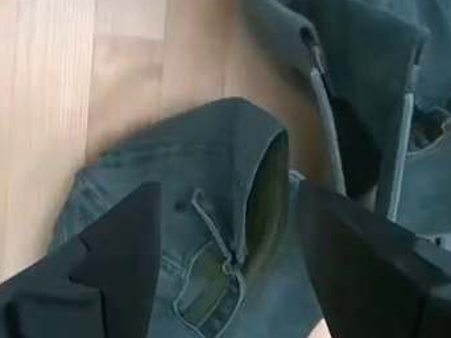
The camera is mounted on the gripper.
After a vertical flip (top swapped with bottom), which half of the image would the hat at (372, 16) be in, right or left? right
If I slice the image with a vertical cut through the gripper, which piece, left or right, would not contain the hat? left
